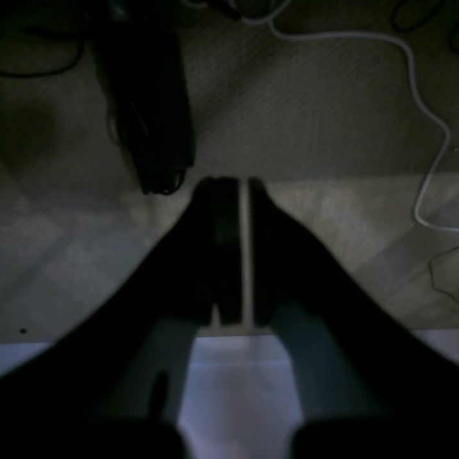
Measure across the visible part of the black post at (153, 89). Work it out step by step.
Physical size: about 12.2 cm
Endpoints: (112, 102), (185, 80)
Size in the image = sqrt((185 - 112)^2 + (102 - 80)^2) = 76 px
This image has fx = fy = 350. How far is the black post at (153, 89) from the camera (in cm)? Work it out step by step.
Distance = focal length * physical size / size in the image = 350 * 12.2 / 76 = 56.2 cm
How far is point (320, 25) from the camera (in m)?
0.54
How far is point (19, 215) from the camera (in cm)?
77.7
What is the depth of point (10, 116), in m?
0.62
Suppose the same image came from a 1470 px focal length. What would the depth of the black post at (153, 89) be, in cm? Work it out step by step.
Distance = focal length * physical size / size in the image = 1470 * 12.2 / 76 = 236.0 cm
